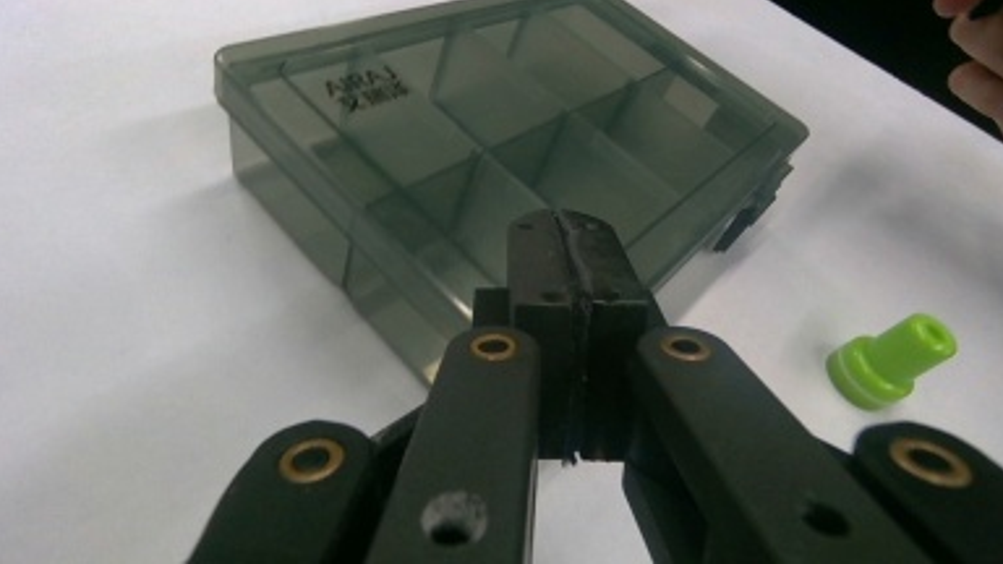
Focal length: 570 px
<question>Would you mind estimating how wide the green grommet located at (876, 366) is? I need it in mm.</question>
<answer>Maybe 24 millimeters.</answer>
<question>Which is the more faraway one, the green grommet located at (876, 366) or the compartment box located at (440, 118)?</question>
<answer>It's the green grommet.</answer>
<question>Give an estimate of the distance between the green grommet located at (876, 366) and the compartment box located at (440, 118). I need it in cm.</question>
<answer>Approximately 18.2 centimeters.</answer>
